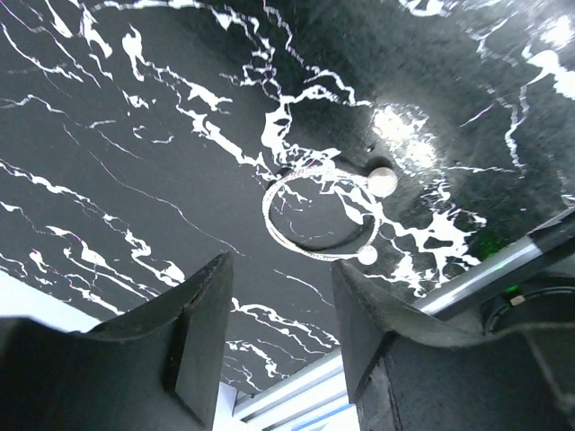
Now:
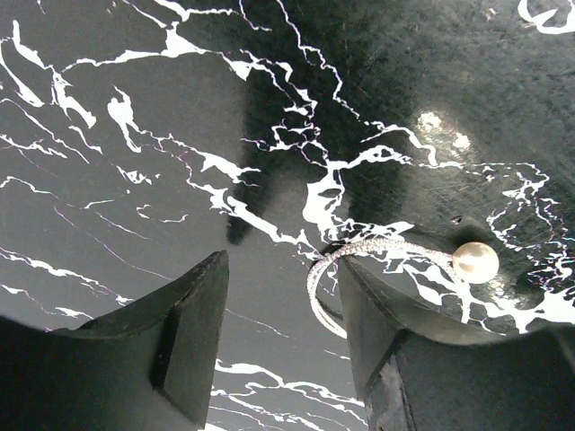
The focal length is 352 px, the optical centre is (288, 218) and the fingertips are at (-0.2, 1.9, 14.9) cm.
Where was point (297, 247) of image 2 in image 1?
[256, 168]
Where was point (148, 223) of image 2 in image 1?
[141, 143]
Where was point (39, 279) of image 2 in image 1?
[36, 196]
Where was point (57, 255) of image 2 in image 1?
[58, 171]
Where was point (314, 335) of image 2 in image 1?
[266, 253]
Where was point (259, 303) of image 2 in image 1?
[223, 221]
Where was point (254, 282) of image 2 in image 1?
[221, 200]
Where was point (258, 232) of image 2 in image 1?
[227, 153]
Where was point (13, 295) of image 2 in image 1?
[8, 213]
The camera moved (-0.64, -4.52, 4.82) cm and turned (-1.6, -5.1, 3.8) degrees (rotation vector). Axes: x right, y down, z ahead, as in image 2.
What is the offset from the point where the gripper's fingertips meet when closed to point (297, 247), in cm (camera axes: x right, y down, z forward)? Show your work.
In image 1: (256, 168)
Lens distortion: small
Without the rotation = (256, 168) rotated by (1.6, 5.1, -3.8) degrees = (284, 159)
Disparity in y = 159 - 247 = -88 px
Pixels from centre = 159 - 218 = -59 px
Depth = (focal length · move down - pixels from centre · move ahead) / disparity = (352 · (-4.52) - (-59) · 4.82) / (-88) = (-1591.04 - (-284.38)) / (-88) = -1306.66 / (-88) = 14.8 cm
Right of the camera = (x - centre x) · depth / focal length = (297 - 288) · 14.8 / 352 = 0.4 cm
Down from the camera = (y - centre y) · depth / focal length = (247 - 218) · 14.8 / 352 = 1.2 cm
From the fingertips = (right, down, depth) - fingertips = (0.4, 1.2, 14.8) - (-0.2, 1.9, 14.9) = (0.6, -0.7, -0.1) cm
Between the fingers? maybe
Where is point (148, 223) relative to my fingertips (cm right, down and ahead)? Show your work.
In image 1: (141, 143)
Lens distortion: small
Without the rotation = (141, 143) rotated by (1.6, 5.1, -3.8) degrees = (171, 144)
Disparity in y = 144 - 223 = -79 px
Pixels from centre = 144 - 218 = -74 px
Depth = (focal length · move down - pixels from centre · move ahead) / disparity = (352 · (-4.52) - (-74) · 4.82) / (-79) = (-1591.04 - (-356.68)) / (-79) = -1234.36 / (-79) = 15.6 cm
Right of the camera = (x - centre x) · depth / focal length = (148 - 288) · 15.6 / 352 = -6.2 cm
Down from the camera = (y - centre y) · depth / focal length = (223 - 218) · 15.6 / 352 = 0.2 cm
From the fingertips = (right, down, depth) - fingertips = (-6.2, 0.2, 15.6) - (-0.2, 1.9, 14.9) = (-6.0, -1.7, 0.7) cm
Between the fingers? no
